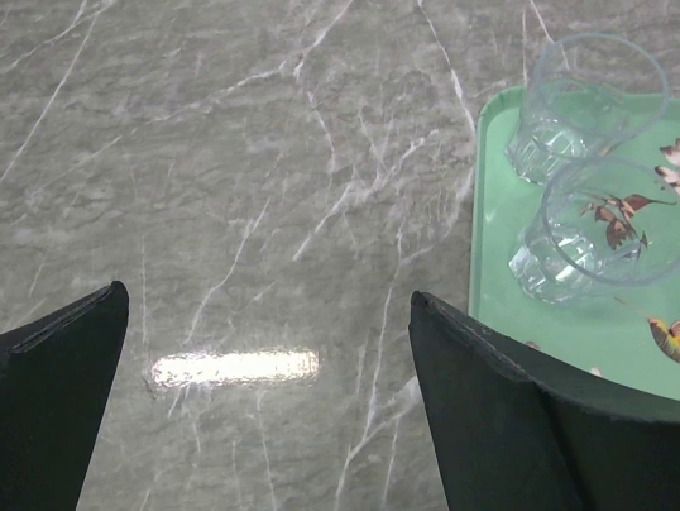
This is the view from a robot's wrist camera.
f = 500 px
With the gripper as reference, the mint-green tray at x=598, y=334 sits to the right.
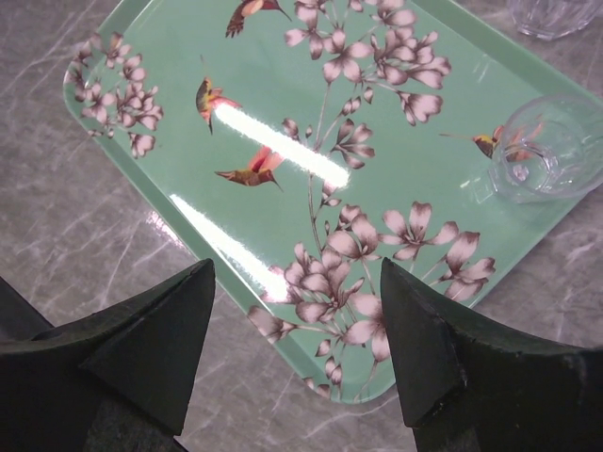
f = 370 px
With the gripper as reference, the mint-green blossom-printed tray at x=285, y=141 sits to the left.
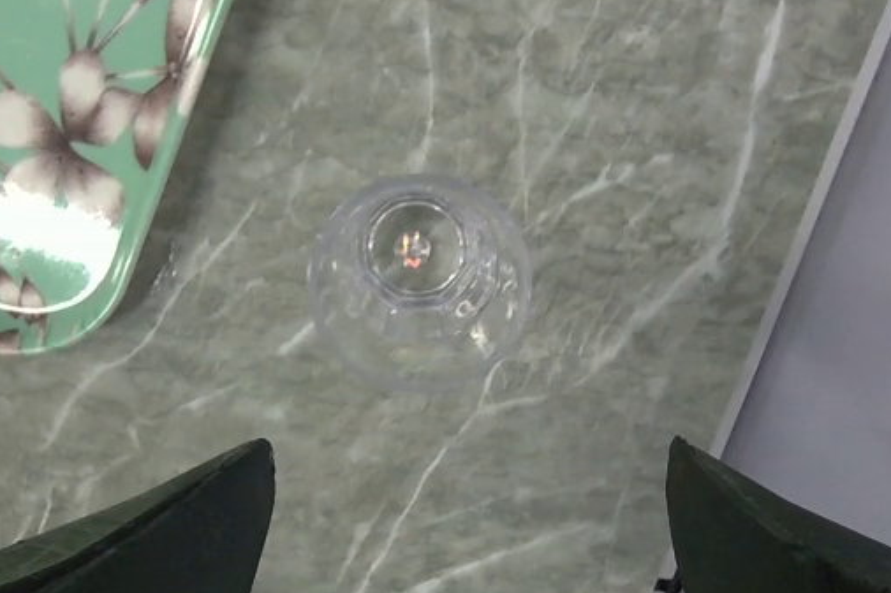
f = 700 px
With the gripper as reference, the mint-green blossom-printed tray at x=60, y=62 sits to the left.
